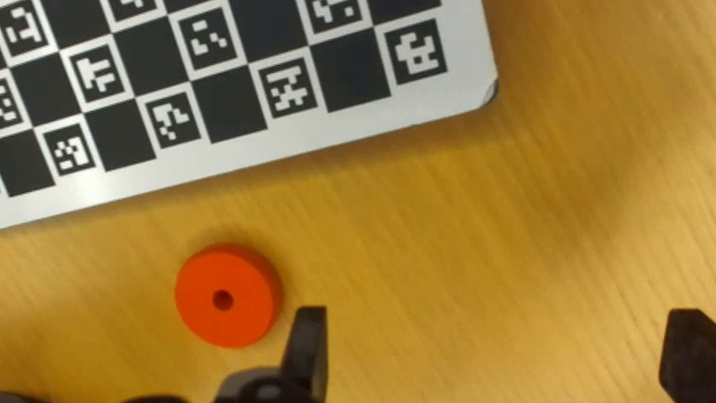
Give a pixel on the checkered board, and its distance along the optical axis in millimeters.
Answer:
(188, 163), 206 millimeters

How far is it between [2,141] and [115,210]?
4.2 centimetres

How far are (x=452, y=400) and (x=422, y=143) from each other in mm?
95

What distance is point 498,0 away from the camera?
7.58 inches

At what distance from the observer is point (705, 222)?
19.7 centimetres

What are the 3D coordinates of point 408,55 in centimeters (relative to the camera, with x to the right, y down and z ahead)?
(1.5, -4.2, 18.2)

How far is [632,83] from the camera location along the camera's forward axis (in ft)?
0.627

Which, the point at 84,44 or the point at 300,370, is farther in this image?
the point at 84,44

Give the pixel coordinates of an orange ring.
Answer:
(239, 323)

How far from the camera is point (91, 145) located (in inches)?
8.34

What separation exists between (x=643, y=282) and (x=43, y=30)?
0.689ft

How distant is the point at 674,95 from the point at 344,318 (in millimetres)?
130

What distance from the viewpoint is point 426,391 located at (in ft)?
0.738

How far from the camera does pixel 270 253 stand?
0.223 meters

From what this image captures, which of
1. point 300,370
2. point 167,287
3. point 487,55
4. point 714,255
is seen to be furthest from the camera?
point 167,287

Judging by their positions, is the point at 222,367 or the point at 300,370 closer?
the point at 300,370

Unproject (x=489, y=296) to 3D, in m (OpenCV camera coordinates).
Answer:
(0.045, 0.033, 0.213)

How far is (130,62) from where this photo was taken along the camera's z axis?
7.94 inches

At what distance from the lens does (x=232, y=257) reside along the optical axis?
21.4 cm
